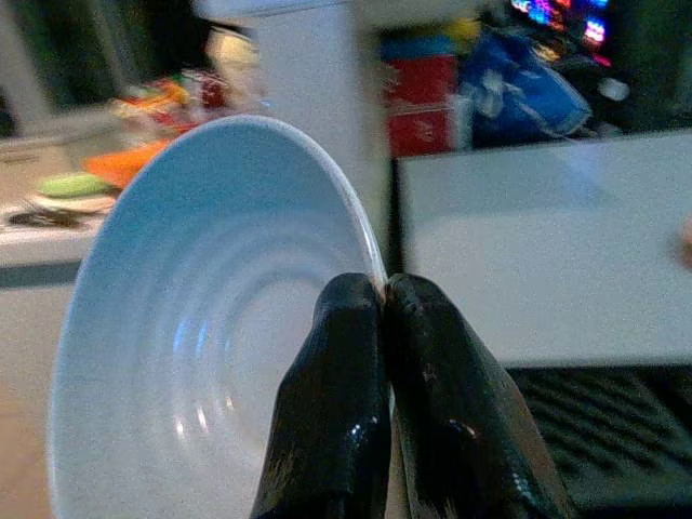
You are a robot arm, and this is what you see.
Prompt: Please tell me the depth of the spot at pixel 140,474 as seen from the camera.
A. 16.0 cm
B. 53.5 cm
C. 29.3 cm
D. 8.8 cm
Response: A

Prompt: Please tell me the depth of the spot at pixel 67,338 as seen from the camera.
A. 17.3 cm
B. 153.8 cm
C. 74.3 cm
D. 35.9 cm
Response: A

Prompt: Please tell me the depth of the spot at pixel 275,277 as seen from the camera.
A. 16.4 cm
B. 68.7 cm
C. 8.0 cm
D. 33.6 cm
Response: A

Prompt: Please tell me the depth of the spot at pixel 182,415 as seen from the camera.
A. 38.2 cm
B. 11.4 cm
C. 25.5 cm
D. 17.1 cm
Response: D

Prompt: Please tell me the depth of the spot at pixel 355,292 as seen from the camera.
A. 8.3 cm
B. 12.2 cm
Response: A

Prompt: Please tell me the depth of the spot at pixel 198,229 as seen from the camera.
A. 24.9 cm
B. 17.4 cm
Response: B

